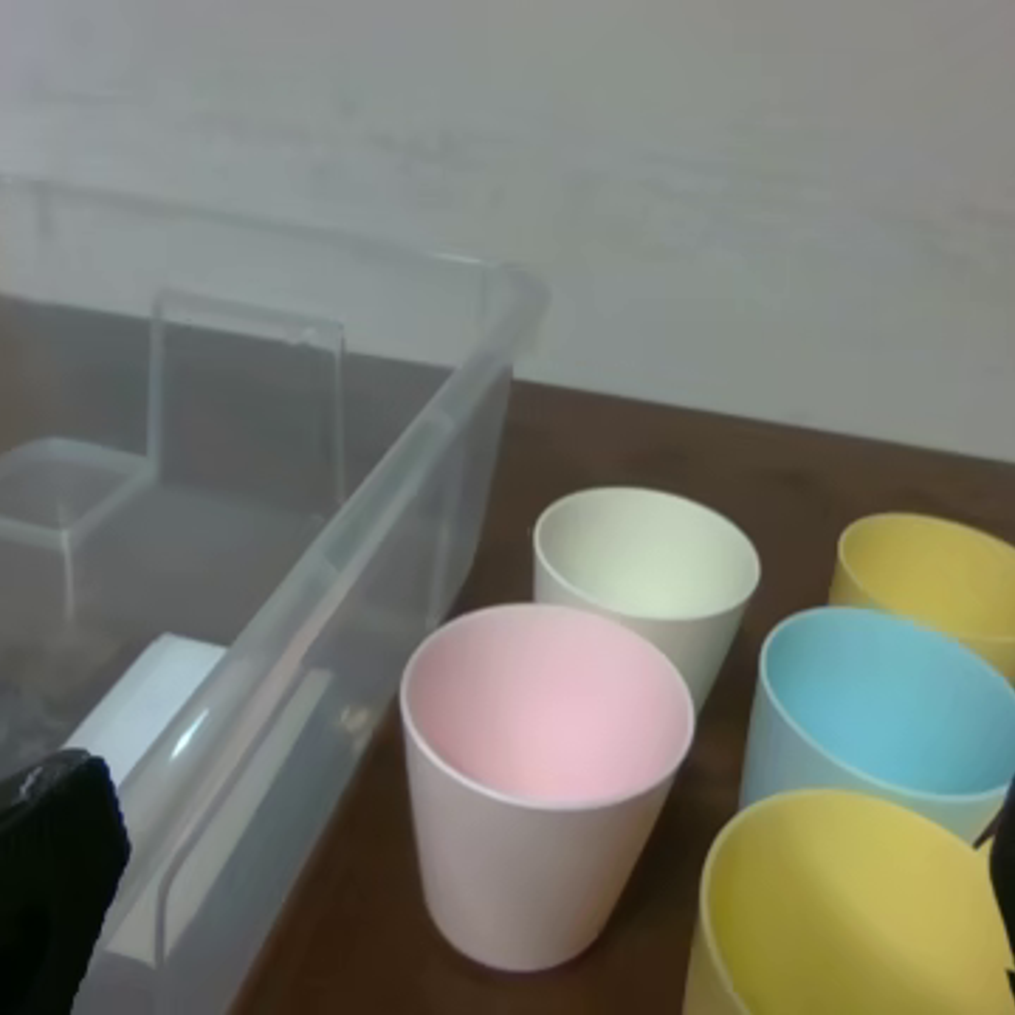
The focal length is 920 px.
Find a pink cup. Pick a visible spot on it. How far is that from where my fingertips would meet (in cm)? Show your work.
Where the fingertips would meet: pixel (542, 839), depth ≈ 9.5 cm
Pink cup: pixel (548, 717), depth ≈ 28.3 cm
Ahead = object depth - fingertip depth = 28.3 - 9.5 = 18.8 cm
Right of the fingertips ≈ 0.1 cm
Down from the fingertips ≈ 3.1 cm
Straight-line distance = √(ahead² + right² + down²) = √(18.8² + 0.1² + 3.1²) = 19.1 cm
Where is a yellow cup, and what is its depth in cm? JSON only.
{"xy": [931, 573], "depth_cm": 35.2}
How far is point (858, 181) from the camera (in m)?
0.540
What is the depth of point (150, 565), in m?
0.396
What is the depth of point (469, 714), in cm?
27.1
